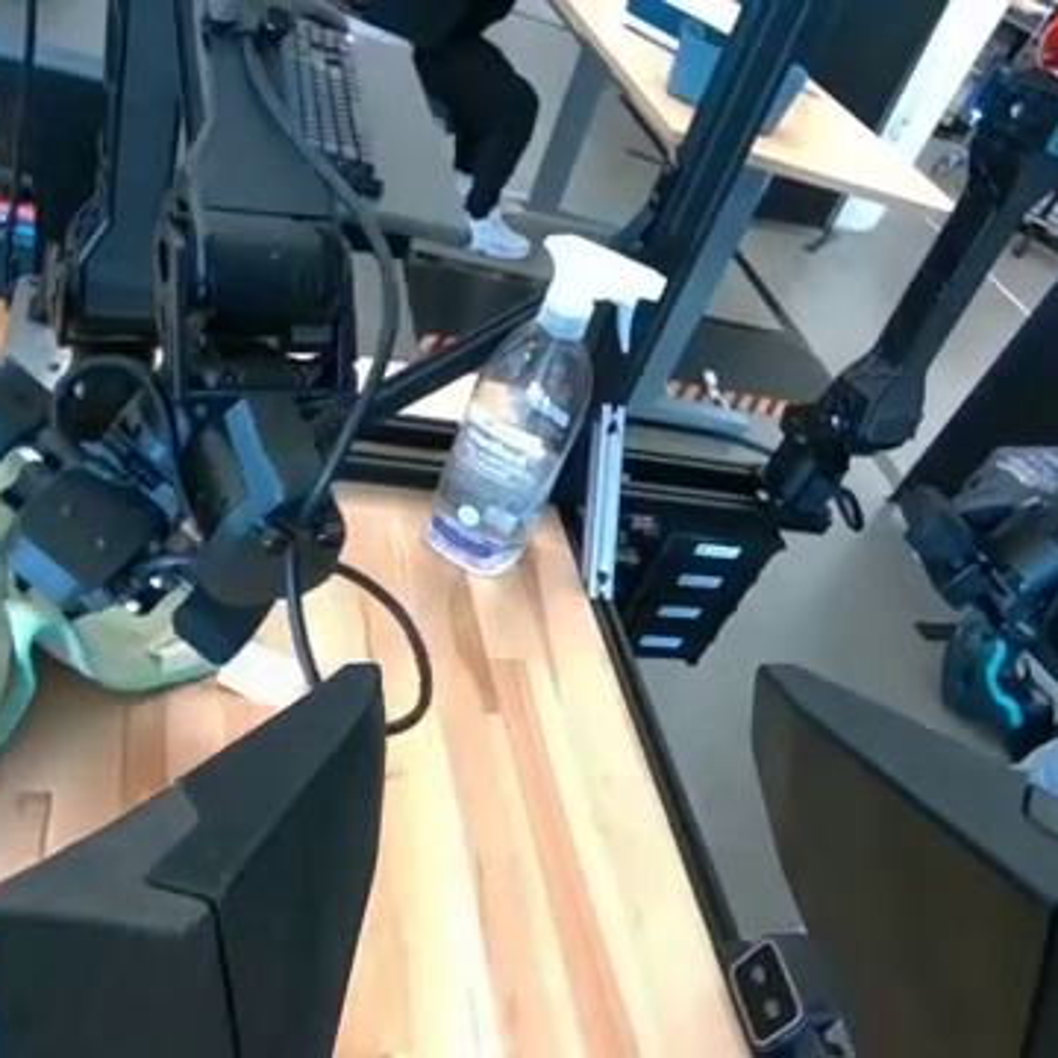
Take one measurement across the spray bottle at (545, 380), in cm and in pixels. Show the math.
True size ≈ 25.3 cm
Endpoints: (455, 562), (610, 252)
Size in the image = √((610 − 455)² + (562 − 252)²) = 347 px
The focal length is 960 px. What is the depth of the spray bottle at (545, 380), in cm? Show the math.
Depth = focal length × true size ÷ size in the image = 960 × 25.3 ÷ 347 = 70.0 cm
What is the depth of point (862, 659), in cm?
224.5
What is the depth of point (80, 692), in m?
0.541
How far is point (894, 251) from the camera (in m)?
4.554
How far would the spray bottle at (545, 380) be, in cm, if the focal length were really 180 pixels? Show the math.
Depth = focal length × true size ÷ size in the image = 180 × 25.3 ÷ 347 = 13.1 cm
